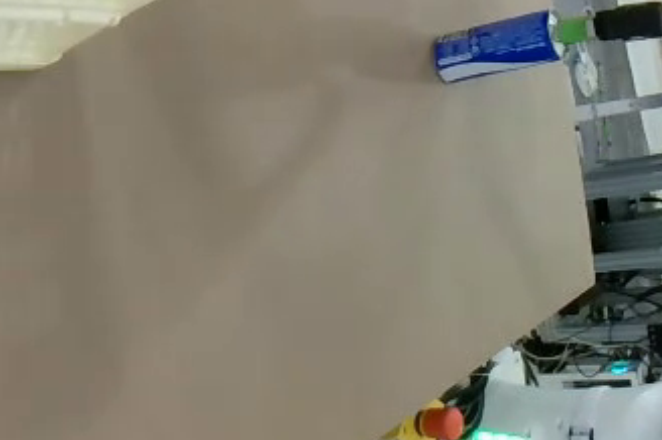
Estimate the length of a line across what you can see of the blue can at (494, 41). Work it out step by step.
Actual size ≈ 5.4 cm
Edge pixels: (491, 23), (501, 71)
Size in pixels = √((501 − 491)² + (71 − 23)²) = 49 px
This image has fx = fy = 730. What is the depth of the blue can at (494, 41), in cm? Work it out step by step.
Distance = focal length × actual size ÷ size in pixels = 730 × 5.4 ÷ 49 = 80.4 cm
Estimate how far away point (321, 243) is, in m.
0.660
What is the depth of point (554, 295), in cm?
108.0
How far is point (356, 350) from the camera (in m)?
0.696
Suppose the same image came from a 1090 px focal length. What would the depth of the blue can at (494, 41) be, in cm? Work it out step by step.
Distance = focal length × actual size ÷ size in pixels = 1090 × 5.4 ÷ 49 = 120.1 cm
